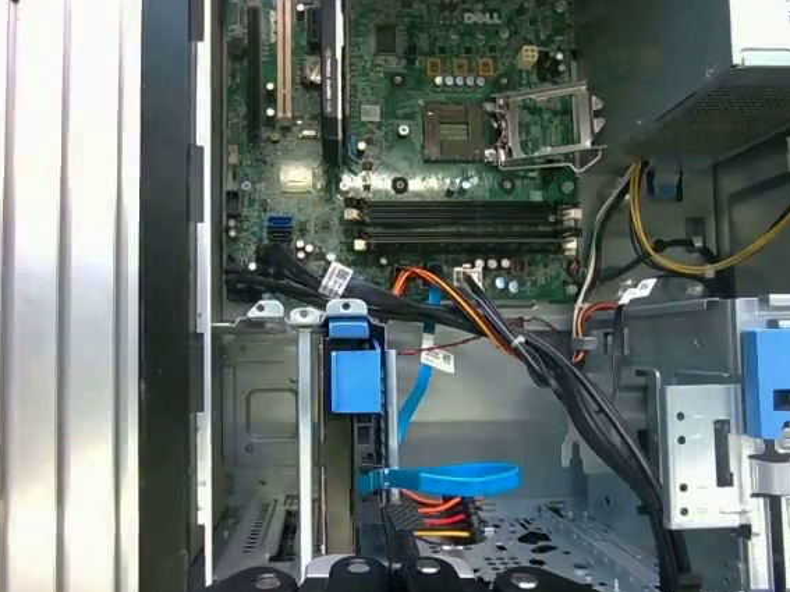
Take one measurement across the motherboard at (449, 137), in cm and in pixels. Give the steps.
True size ≈ 24.2 cm
Endpoints: (227, 135), (582, 139)
Size in the image = √((582 - 227)² + (139 - 135)²) = 355 px
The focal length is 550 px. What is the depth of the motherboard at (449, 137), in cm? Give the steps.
Depth = focal length · true size / size in the image = 550 · 24.2 / 355 = 37.5 cm
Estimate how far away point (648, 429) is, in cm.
30.7
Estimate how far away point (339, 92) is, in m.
0.314
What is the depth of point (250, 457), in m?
0.381
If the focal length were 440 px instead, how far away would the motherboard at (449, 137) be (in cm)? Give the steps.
Depth = focal length · true size / size in the image = 440 · 24.2 / 355 = 30.0 cm
